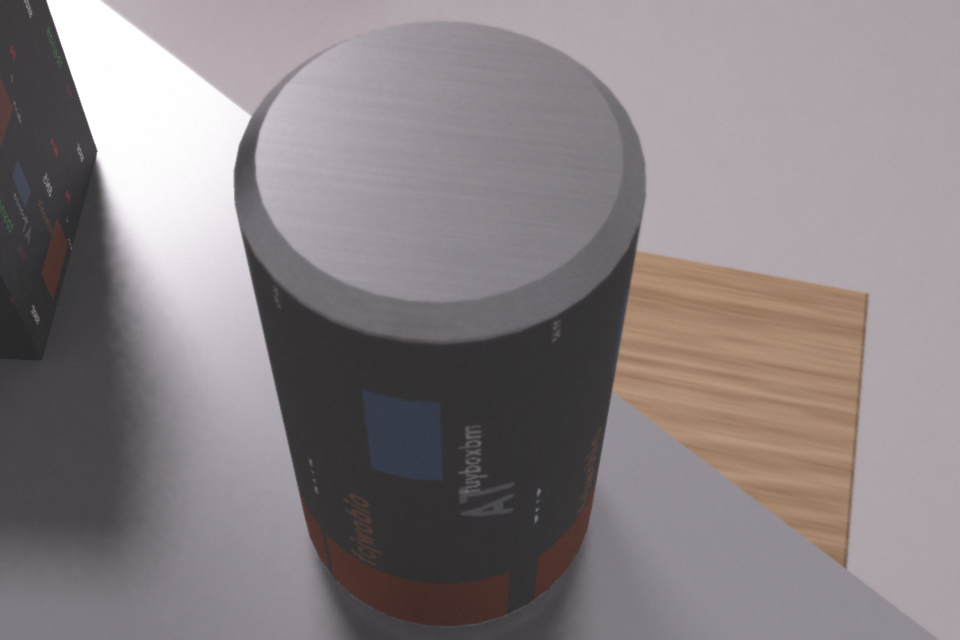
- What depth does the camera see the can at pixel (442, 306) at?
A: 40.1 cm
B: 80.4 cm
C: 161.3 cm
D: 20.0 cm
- D
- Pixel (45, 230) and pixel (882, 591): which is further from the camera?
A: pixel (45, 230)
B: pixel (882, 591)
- B
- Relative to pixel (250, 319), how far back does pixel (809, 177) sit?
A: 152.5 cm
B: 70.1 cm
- A
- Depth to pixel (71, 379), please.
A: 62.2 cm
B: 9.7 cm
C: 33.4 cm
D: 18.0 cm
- C
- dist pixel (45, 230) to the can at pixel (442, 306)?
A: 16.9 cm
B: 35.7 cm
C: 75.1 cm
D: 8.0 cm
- A
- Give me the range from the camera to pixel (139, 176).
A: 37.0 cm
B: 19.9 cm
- A
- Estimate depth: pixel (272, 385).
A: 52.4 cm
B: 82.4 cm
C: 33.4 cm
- C
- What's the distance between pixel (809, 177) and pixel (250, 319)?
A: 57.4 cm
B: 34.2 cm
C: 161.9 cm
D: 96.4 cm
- C
